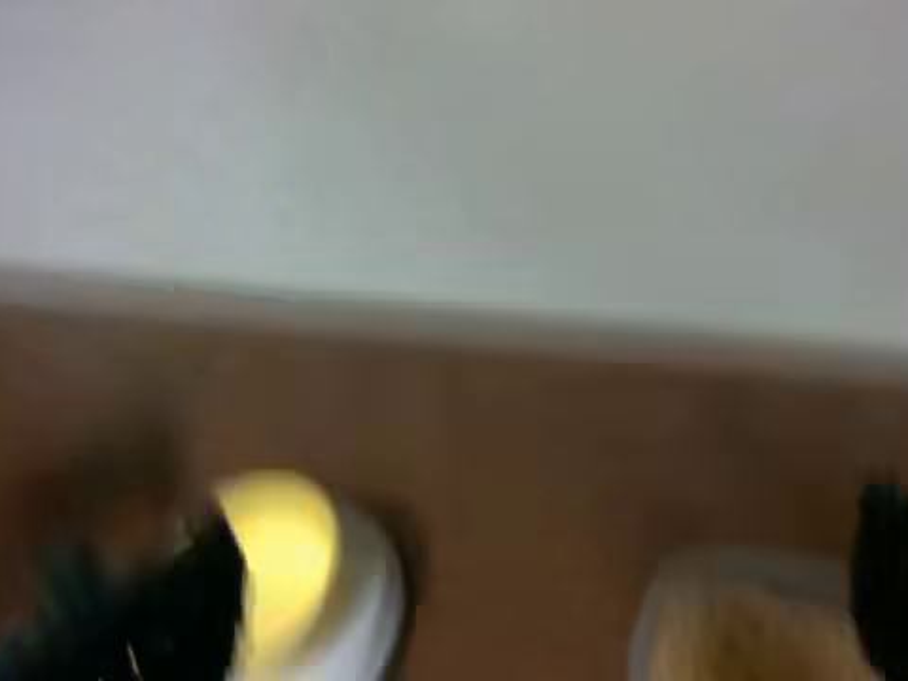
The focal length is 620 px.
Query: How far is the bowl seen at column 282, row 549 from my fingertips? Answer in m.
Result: about 0.329 m
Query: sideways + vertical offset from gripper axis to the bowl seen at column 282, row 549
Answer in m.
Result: left by 0.153 m and down by 0.200 m
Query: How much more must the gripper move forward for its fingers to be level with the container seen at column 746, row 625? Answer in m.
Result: about 0.155 m
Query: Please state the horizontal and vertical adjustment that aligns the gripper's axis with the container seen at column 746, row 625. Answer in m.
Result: right by 0.110 m and down by 0.195 m
